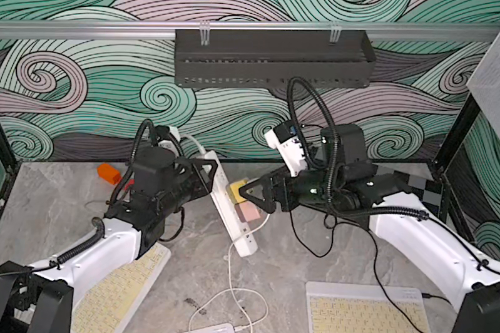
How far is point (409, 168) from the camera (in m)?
1.23
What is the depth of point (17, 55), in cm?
104.1
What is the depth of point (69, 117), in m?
1.16
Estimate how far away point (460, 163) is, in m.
1.20
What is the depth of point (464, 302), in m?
0.49
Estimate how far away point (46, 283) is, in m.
0.51
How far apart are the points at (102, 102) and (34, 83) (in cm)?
16.6
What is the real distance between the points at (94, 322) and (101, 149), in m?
0.50
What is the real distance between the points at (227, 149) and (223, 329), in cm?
53.4
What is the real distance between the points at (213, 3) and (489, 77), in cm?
62.3
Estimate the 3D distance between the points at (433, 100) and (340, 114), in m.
0.23
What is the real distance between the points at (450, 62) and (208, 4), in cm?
57.8
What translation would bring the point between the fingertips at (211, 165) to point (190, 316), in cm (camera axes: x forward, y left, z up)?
3.9, 4.4, -30.9
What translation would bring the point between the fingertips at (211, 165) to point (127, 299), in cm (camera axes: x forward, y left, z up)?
2.4, 17.2, -27.1
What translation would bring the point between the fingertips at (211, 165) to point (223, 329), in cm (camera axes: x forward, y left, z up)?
2.5, -2.5, -33.3
